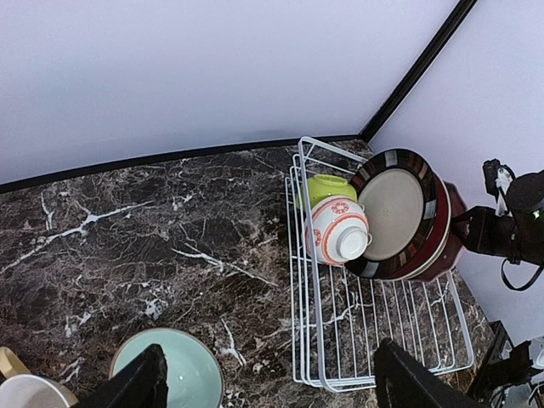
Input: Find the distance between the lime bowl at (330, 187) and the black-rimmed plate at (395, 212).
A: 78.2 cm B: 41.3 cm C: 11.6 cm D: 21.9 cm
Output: C
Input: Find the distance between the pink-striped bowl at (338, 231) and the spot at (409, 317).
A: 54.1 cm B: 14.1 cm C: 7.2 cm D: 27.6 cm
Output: D
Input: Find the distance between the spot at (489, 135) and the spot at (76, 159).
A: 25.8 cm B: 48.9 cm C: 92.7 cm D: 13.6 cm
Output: C
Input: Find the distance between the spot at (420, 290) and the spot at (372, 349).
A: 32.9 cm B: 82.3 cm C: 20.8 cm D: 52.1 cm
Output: C
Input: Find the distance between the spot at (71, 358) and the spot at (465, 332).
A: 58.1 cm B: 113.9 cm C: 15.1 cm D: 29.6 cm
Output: A
